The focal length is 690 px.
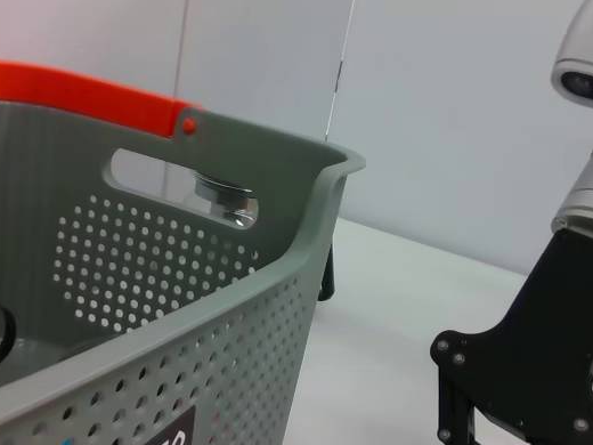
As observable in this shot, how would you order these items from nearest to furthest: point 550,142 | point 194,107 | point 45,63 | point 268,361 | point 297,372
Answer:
point 268,361 → point 297,372 → point 194,107 → point 45,63 → point 550,142

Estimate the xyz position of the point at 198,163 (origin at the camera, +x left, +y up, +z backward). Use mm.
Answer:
(58, 35, -416)

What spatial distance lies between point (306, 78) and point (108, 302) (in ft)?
1.56

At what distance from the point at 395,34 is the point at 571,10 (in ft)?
0.69

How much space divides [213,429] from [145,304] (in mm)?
188

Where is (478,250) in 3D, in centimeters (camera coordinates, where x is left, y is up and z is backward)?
(-23.6, -3.6, -89.9)

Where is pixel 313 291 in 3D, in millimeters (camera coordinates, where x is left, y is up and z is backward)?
(-8, -35, -346)

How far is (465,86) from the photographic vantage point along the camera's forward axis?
0.87 m

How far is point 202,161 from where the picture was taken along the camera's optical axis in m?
0.41

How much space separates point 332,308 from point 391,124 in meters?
0.35

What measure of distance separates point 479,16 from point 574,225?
1.896ft

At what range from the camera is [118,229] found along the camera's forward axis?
0.45 meters

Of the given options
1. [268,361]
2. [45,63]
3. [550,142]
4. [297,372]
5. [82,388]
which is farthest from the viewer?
[550,142]

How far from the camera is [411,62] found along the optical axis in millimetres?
891

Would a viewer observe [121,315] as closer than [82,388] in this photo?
No

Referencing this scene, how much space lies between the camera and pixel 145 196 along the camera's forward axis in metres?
0.44

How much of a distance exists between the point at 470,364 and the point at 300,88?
568mm

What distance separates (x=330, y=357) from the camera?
55.2 centimetres

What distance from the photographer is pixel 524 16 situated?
0.83 m

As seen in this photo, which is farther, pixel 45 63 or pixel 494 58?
pixel 494 58

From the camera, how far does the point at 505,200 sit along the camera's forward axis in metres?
0.87

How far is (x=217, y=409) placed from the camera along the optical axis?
0.887 feet

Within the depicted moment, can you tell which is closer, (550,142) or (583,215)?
(583,215)
